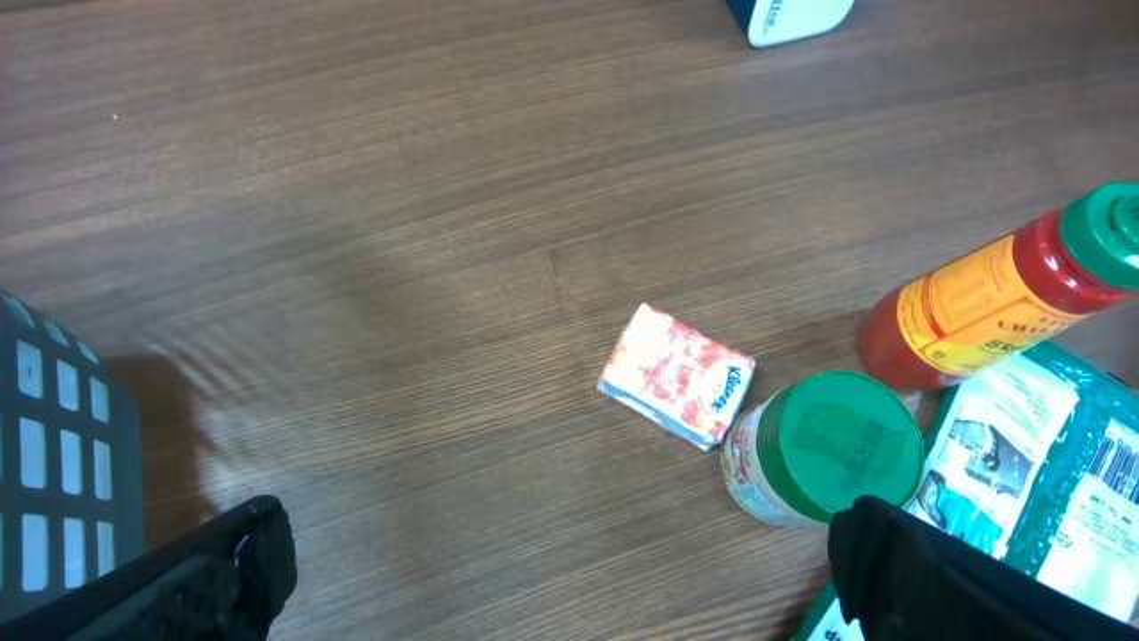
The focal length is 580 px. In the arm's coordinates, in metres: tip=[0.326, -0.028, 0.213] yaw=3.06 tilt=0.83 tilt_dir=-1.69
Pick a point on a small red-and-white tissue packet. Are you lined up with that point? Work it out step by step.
Small red-and-white tissue packet: pixel (673, 374)
Spot straight below the gripper: (548, 541)
Offset right in the image ≈ 0.066 m
Offset up in the image ≈ 0.086 m
Image right, in the arm's axes = (cos(yaw), sin(yaw)) = (cos(3.06), sin(3.06)) = (-0.997, 0.082)
Image up, in the arm's axes = (-sin(yaw), cos(yaw)) = (-0.082, -0.997)
Move = offset right × image right + offset up × image up = 0.066 × (-0.997, 0.082) + 0.086 × (-0.082, -0.997) = (-0.073, -0.080) m
New position = tip + move = (0.326, -0.028) + (-0.073, -0.080) = (0.253, -0.108) m
Distance to move = √((-0.073)² + (-0.080)²) = 0.108 m
Lined up (within 0.02 m)? 0.108 ≥ 0.02, so no
